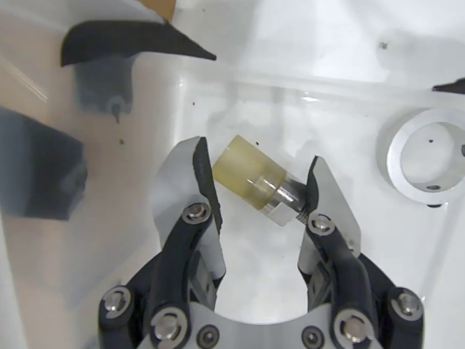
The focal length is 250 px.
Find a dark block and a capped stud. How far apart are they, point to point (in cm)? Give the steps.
Dark block: at (36, 165), depth ≈ 7.5 cm
Capped stud: at (256, 186), depth ≈ 11.6 cm
Difference in the image plane ≈ 7.0 cm
Depth difference = 11.6 - 7.5 = 4.1 cm
Straight-line distance = √(difference in the image plane² + depth difference²) = √(7.0² + 4.1²) = 8.1 cm
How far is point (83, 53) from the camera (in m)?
0.081
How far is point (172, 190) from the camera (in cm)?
9.4
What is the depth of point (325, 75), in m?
0.135
